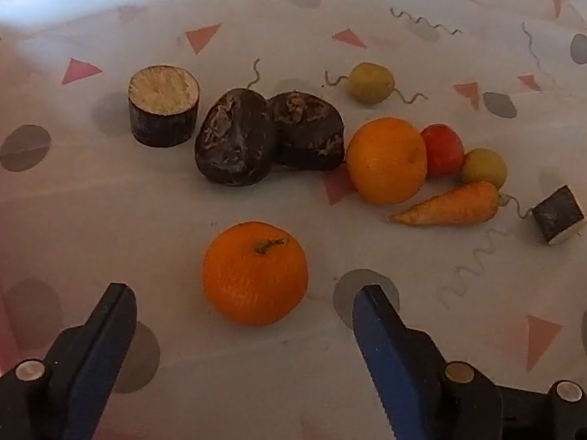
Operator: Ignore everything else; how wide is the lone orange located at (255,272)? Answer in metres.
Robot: Just about 0.038 m.
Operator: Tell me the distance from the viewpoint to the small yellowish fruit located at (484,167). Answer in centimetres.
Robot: 18.7 cm from the camera.
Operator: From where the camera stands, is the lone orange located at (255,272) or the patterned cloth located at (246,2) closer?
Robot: It's the lone orange.
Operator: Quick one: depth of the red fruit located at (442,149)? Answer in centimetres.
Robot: Depth: 19.1 cm.
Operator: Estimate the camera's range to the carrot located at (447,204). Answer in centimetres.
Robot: Roughly 17.9 cm from the viewpoint.
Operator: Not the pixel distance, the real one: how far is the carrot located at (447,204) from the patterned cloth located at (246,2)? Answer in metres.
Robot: Just about 0.202 m.
